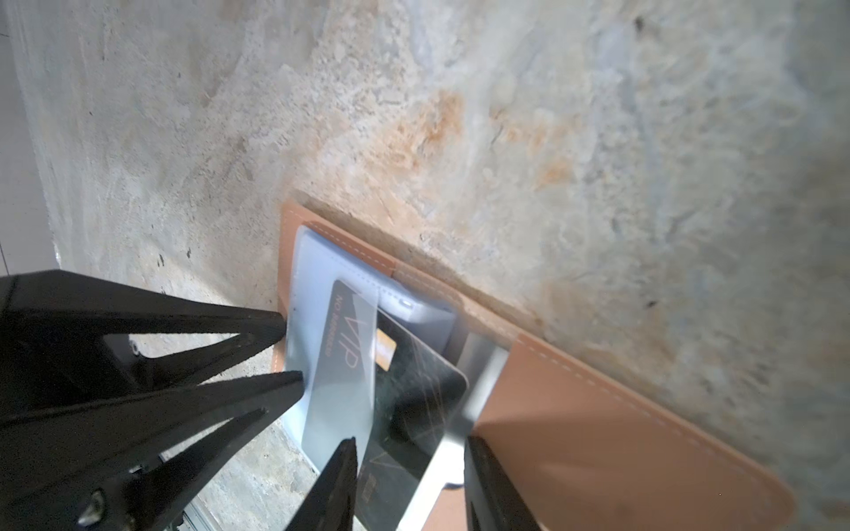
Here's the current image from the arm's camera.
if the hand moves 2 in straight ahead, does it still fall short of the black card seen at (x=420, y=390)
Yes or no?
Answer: no
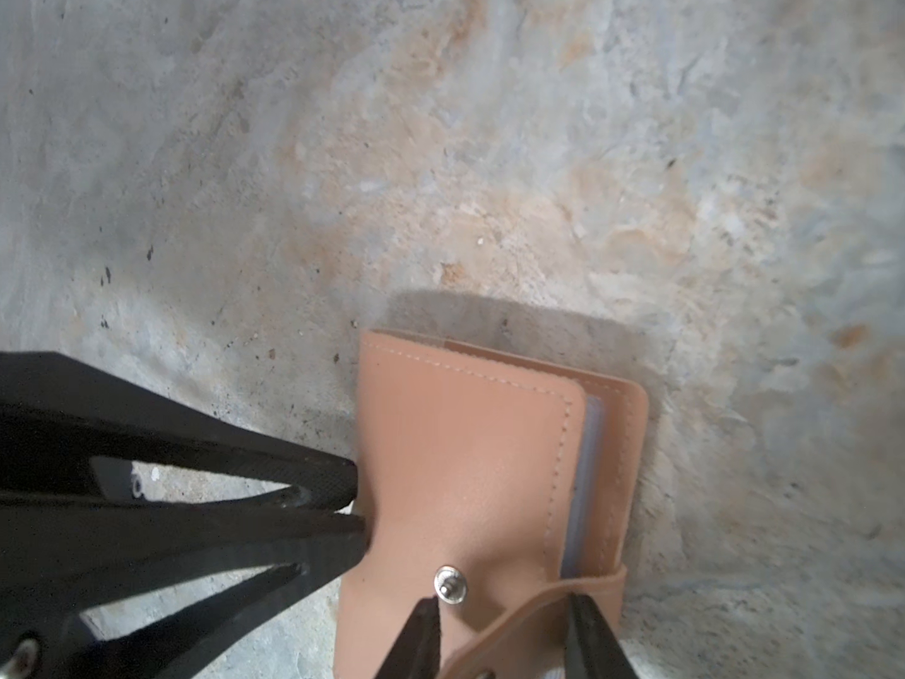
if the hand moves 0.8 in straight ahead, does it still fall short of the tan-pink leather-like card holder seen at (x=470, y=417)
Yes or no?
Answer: yes
